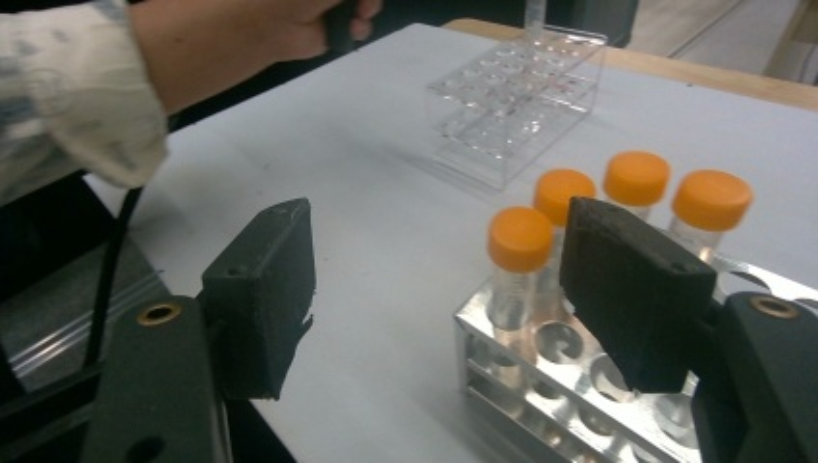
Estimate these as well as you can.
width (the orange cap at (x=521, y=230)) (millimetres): 19
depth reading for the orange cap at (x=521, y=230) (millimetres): 136
